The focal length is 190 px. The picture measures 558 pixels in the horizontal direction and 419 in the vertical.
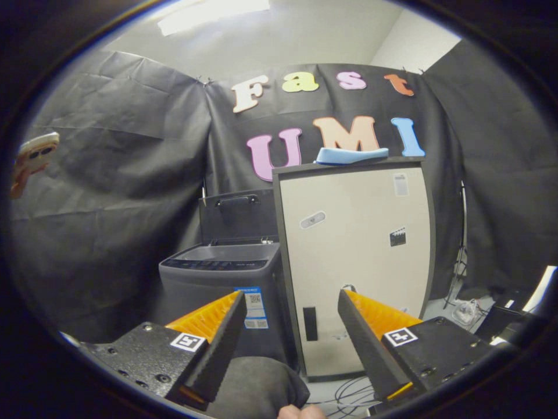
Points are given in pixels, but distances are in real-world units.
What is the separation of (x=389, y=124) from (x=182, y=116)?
1.119m

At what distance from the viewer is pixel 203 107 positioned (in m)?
0.952

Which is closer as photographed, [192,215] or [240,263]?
[240,263]

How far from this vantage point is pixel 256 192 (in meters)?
0.702

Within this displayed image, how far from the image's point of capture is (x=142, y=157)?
612 millimetres

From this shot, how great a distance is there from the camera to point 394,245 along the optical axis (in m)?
0.359

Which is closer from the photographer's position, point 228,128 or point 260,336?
point 260,336

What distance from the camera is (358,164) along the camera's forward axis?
1.179 feet

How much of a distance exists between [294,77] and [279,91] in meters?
0.163

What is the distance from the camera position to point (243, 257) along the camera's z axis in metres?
0.676

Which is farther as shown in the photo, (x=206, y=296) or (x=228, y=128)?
(x=228, y=128)

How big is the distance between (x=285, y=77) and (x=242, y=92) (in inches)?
11.42

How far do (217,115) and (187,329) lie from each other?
3.923 ft

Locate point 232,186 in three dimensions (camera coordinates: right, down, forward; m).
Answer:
(-0.247, -0.141, 0.991)

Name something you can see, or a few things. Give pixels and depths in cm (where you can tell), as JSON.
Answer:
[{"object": "phone", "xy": [34, 160]}, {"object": "tall beige cabinet", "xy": [355, 249], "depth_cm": 37.2}, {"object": "dark grey cloth", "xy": [257, 387]}, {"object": "grey washing machine", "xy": [222, 284], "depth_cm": 41.6}]

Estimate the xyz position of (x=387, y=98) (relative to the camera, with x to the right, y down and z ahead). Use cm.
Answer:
(61.7, -77.0, 80.3)

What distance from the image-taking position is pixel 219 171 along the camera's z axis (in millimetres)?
973

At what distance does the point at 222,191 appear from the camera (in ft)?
3.222
